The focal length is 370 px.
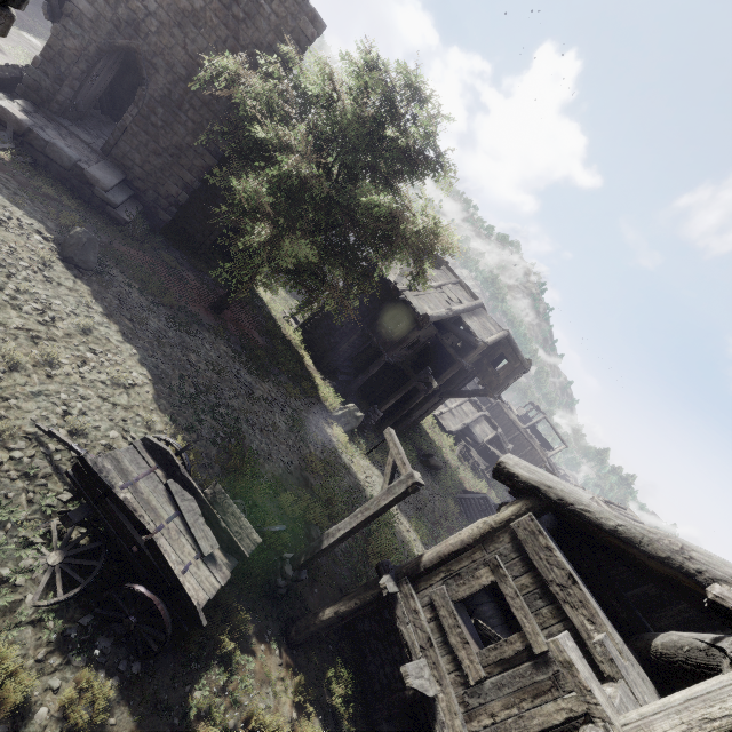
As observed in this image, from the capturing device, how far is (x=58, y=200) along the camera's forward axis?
1219 cm

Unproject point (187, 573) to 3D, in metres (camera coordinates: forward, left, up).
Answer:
(6.11, 2.99, -3.47)

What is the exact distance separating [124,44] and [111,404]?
13.7 meters

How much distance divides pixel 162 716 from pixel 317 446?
9805mm

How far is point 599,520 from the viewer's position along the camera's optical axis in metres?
5.49

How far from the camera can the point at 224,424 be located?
35.6ft

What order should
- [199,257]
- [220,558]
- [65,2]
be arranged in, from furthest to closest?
[199,257] → [65,2] → [220,558]

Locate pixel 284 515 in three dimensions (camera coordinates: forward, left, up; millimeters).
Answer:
(10406, 2325, -4244)

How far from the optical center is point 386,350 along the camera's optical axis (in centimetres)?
2041

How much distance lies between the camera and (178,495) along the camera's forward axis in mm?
6727

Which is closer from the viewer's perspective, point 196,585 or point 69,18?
point 196,585

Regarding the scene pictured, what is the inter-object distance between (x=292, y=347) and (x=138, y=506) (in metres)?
14.6

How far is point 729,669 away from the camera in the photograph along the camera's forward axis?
2912mm

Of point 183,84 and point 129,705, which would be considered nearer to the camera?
point 129,705

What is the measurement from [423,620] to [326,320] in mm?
17161

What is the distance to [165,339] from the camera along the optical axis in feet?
37.6

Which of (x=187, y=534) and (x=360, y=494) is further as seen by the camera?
(x=360, y=494)

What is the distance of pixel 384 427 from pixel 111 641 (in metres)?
17.9

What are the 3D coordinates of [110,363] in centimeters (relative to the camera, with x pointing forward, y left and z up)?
(887, 619, 7)

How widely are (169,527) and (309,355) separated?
15744 millimetres

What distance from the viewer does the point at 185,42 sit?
1348cm

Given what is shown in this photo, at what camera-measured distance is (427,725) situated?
388 inches

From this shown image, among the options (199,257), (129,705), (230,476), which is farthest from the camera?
(199,257)
